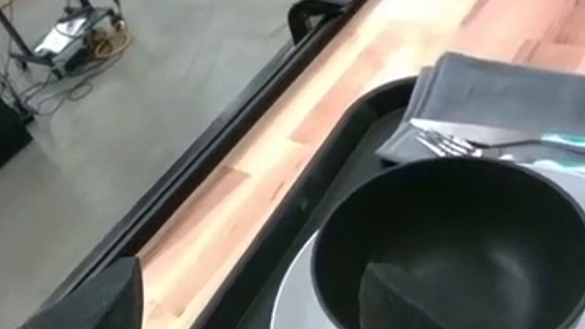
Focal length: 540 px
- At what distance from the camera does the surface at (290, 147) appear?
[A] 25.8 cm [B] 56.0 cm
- [B] 56.0 cm
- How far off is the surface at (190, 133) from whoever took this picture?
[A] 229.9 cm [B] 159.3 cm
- [A] 229.9 cm
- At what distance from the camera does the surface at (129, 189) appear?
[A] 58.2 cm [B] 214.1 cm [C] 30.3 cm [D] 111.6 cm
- [B] 214.1 cm
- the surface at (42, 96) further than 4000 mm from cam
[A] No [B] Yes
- [A] No
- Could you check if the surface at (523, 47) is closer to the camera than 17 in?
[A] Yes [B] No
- [B] No
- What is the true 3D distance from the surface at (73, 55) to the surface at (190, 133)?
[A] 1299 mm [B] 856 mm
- [A] 1299 mm
